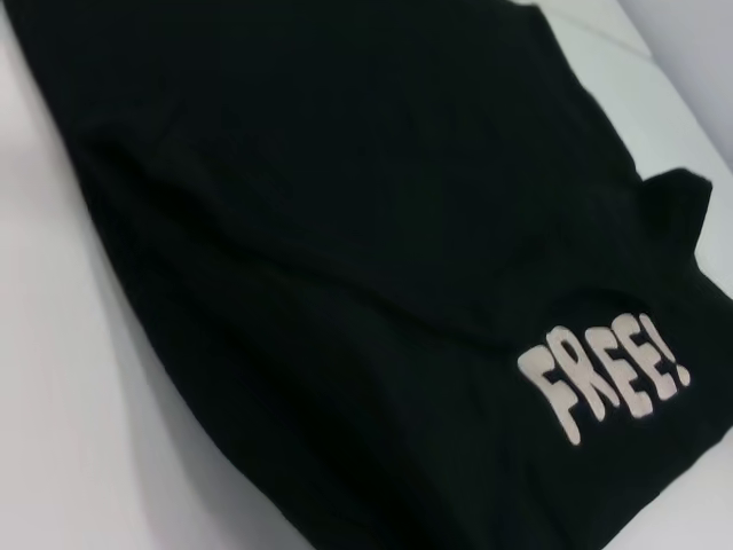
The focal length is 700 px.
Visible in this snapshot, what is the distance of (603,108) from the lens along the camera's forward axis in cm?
65.9

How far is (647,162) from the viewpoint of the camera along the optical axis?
2.180 feet

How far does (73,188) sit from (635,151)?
53.9cm

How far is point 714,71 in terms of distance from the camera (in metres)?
0.919

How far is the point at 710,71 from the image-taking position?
92.2cm

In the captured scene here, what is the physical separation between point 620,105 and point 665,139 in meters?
0.085

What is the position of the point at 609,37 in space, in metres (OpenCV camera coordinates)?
(0.299, -0.289, 0.842)

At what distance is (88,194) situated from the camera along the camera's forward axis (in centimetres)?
27.0

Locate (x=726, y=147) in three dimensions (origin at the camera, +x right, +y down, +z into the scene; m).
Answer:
(0.476, -0.171, 0.913)

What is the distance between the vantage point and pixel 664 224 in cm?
54.9

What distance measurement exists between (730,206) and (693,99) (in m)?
0.218

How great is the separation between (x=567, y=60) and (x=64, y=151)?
0.490 metres

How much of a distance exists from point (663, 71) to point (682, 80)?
28 mm

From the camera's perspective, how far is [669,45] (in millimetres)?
955

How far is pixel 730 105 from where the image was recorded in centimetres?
90.8

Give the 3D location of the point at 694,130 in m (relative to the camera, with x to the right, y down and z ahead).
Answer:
(0.418, -0.186, 0.878)

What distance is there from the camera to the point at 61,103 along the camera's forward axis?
0.282m
